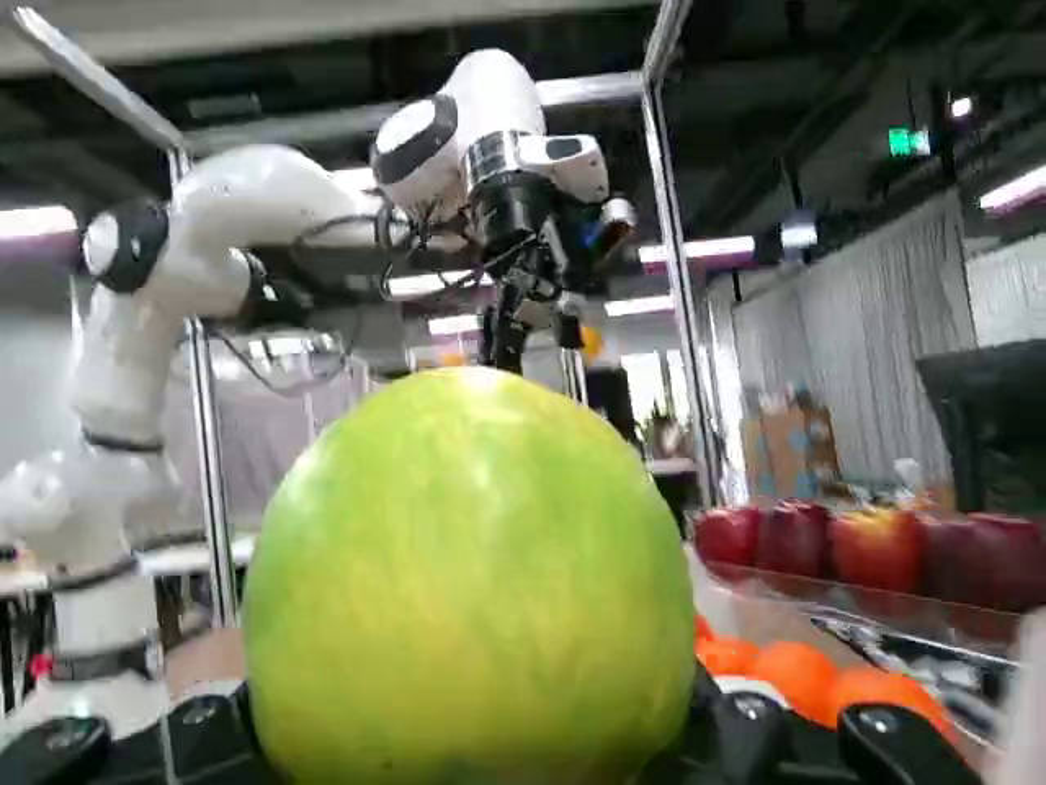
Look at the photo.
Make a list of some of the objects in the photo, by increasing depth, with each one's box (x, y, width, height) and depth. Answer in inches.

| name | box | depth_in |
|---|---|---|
| red apple | [925, 514, 121, 127] | 15.9 |
| orange fruit | [830, 666, 123, 73] | 16.6 |
| orange fruit | [749, 641, 89, 87] | 17.8 |
| red apple | [830, 509, 93, 85] | 18.4 |
| orange fruit | [695, 638, 65, 39] | 20.8 |
| red apple | [757, 500, 75, 94] | 21.3 |
| red apple | [695, 507, 68, 74] | 23.9 |
| black monitor | [917, 340, 129, 177] | 38.8 |

